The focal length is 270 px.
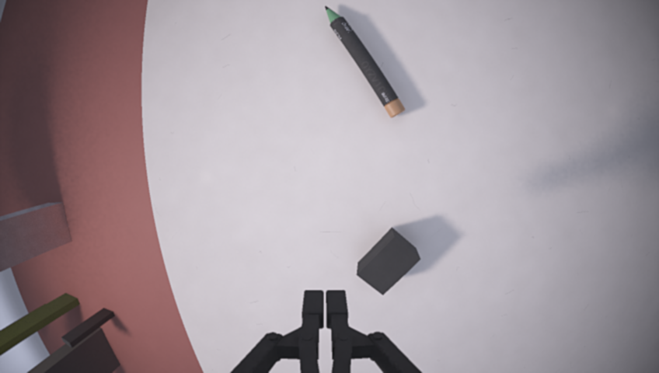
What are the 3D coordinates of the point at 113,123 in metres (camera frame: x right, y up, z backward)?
(-1.058, 0.307, -1.033)

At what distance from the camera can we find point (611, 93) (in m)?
0.181

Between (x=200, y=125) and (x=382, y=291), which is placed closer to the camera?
(x=382, y=291)

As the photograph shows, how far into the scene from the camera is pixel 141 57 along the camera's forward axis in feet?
3.141

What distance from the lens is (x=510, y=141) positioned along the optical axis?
0.702 feet

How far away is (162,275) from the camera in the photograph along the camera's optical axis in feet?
3.701

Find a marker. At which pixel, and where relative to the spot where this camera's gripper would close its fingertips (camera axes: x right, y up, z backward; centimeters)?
[365, 64], offset (3.2, 16.3, -6.1)

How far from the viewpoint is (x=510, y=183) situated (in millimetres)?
220

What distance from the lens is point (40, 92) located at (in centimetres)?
111.5

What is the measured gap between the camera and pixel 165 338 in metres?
1.222

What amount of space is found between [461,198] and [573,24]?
9.60 inches

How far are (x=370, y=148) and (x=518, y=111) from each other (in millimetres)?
149

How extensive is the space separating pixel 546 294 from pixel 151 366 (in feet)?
7.017

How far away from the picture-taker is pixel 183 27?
9.31 inches

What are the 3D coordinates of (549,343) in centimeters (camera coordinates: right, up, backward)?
(29.3, -20.9, -23.9)

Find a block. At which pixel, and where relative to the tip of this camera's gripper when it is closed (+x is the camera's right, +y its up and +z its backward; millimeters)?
[388,261], offset (52, 0, -74)

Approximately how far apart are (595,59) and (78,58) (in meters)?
2.075

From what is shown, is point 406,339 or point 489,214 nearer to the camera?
point 489,214

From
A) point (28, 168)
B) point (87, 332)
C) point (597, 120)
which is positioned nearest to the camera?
point (597, 120)
